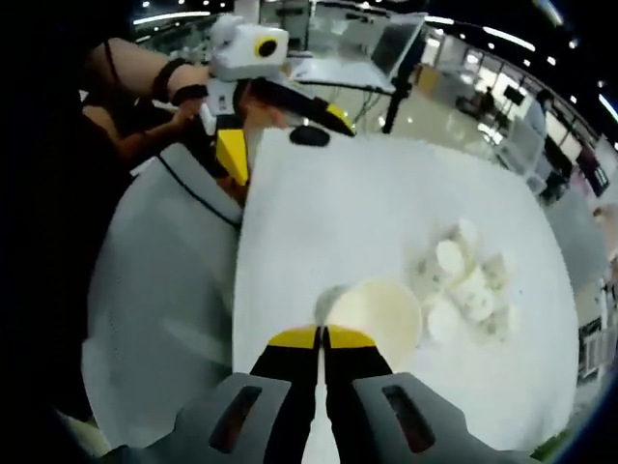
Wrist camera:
**Depth estimate for the surface at <247, 391>, please. In centimetres, please. Roughly is fine. Leave out the unit.**
5

**Is the surface at <469, 224> less than 10 cm away from where the picture was taken? (yes/no)**
no

**Is the gap between the camera and the surface at <234, 152> smaller than 20 cm? (yes/no)**
yes

**So how far away from us is the surface at <200, 171> in this picture, in centimetres? Roughly is fine. Leave out the unit.**
24

**Could you estimate how far the surface at <462, 115> is from the camera, in centimetres? Roughly is fine. Leave out the unit.**
332

